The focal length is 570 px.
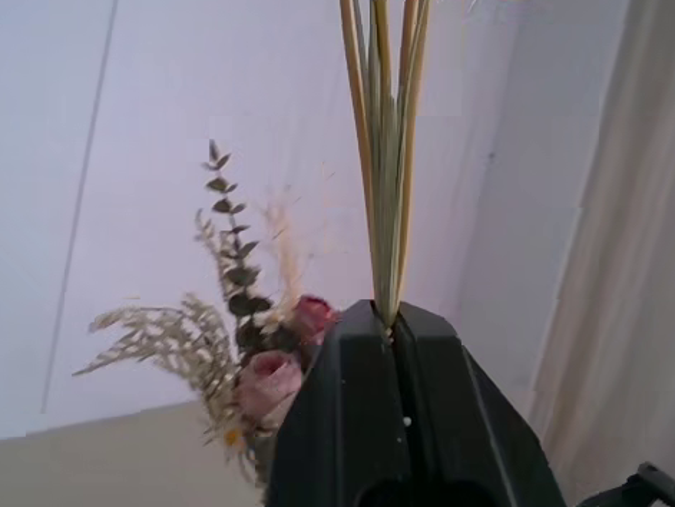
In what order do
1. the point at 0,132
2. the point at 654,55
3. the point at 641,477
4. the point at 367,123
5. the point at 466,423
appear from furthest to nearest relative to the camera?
the point at 654,55, the point at 0,132, the point at 641,477, the point at 367,123, the point at 466,423

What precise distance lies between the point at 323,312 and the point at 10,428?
537mm

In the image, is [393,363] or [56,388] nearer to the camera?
[393,363]

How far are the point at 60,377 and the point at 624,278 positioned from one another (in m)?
1.109

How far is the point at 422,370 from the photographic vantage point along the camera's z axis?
0.072 m

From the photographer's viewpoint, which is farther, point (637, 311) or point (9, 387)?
point (637, 311)

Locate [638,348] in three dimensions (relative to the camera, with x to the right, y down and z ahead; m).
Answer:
(0.647, 0.206, 1.208)

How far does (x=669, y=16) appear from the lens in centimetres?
117.0

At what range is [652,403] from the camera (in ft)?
3.909

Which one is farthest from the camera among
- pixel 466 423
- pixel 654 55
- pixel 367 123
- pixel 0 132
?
pixel 654 55

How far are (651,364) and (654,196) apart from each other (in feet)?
1.169

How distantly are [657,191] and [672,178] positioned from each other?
38 millimetres

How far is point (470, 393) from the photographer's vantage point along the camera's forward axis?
0.070 m

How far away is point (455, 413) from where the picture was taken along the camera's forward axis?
0.067 meters

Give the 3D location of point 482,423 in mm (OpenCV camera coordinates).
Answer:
(17, 20, 66)

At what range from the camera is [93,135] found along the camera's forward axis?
2.165 ft

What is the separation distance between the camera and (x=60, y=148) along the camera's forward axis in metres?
0.633

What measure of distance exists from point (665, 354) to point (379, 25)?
131.4 centimetres

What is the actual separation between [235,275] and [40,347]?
0.447 meters

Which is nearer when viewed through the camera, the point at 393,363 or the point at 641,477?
the point at 393,363

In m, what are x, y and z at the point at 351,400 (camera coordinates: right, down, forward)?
(0.002, 0.018, 0.069)

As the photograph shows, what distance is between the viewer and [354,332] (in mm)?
80

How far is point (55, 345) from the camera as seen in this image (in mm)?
679
